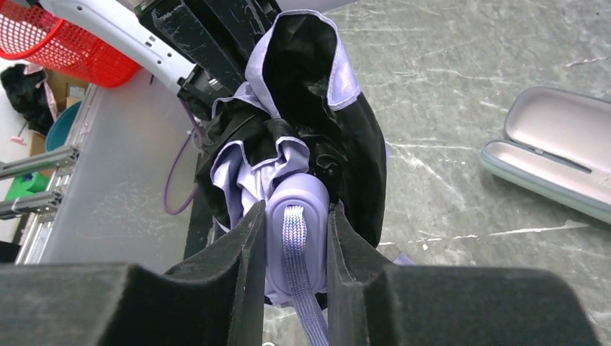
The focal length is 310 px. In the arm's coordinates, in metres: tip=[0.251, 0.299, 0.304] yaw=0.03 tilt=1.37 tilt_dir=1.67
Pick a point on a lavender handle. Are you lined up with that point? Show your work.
Lavender handle: at (295, 231)
Going straight down, the gripper lands at: (299, 210)
Gap right in the image ≈ 0.006 m
Gap up in the image ≈ -0.017 m
Image right, in the arm's axes = (cos(yaw), sin(yaw)) = (cos(0.03), sin(0.03)) = (1.000, 0.030)
Image up, in the arm's axes = (-sin(yaw), cos(yaw)) = (-0.030, 1.000)
Move = gap right × image right + gap up × image up = 0.006 × (1.000, 0.030) + (-0.017) × (-0.030, 1.000) = (0.007, -0.017) m
New position = tip + move = (0.251, 0.299) + (0.007, -0.017) = (0.258, 0.282) m
Length of the move = √(0.007² + (-0.017)²) = 0.018 m
Lined up (within 0.02 m)? 0.018 < 0.02, so yes
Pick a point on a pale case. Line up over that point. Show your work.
Pale case: at (555, 159)
Going straight down, the gripper lands at: (299, 210)
Gap right in the image ≈ 0.226 m
Gap up in the image ≈ 0.140 m
Image right, in the arm's axes = (cos(yaw), sin(yaw)) = (cos(0.03), sin(0.03)) = (1.000, 0.030)
Image up, in the arm's axes = (-sin(yaw), cos(yaw)) = (-0.030, 1.000)
Move = gap right × image right + gap up × image up = 0.226 × (1.000, 0.030) + 0.140 × (-0.030, 1.000) = (0.222, 0.147) m
New position = tip + move = (0.251, 0.299) + (0.222, 0.147) = (0.473, 0.446) m
Length of the move = √(0.222² + 0.147²) = 0.266 m
Lined up before moving (within 0.02 m)? 0.266 ≥ 0.02, so no
